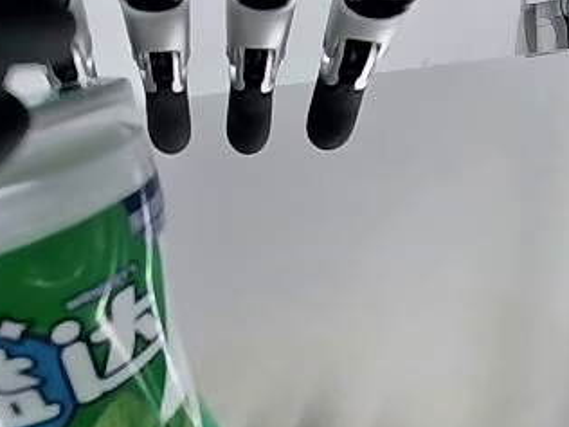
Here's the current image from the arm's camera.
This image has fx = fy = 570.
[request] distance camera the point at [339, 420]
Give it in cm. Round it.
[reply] 13 centimeters
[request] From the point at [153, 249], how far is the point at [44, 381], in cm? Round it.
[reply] 2 centimeters
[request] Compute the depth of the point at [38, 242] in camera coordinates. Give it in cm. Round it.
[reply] 6 centimeters
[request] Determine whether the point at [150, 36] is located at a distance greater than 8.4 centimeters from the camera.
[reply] yes
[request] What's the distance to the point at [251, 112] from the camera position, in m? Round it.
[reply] 0.17 meters
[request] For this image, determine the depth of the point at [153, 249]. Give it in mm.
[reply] 79 millimeters
